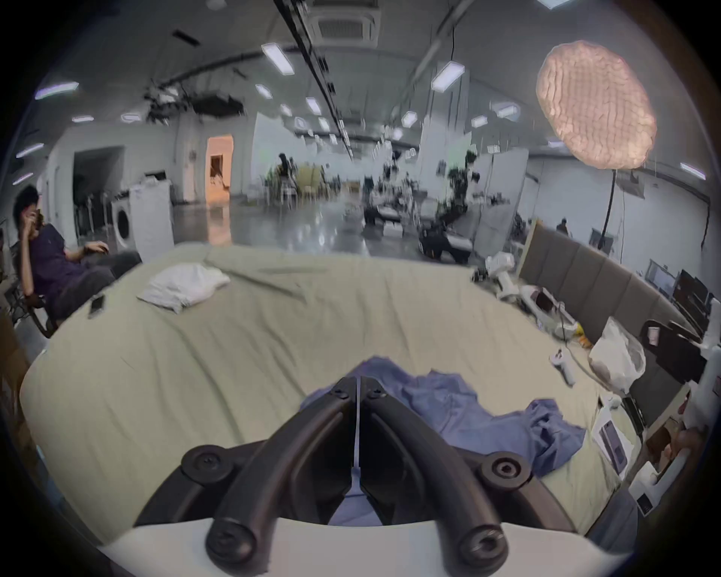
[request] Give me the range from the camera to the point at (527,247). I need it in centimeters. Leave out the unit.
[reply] 96.5
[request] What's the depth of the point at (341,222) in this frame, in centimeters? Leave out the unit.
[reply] 385.0
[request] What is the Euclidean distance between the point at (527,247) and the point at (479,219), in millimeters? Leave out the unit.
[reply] 2483
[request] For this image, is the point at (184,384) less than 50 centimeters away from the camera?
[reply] Yes
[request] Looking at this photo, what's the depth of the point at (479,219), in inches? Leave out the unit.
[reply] 120.0
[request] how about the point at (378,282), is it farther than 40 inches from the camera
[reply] No
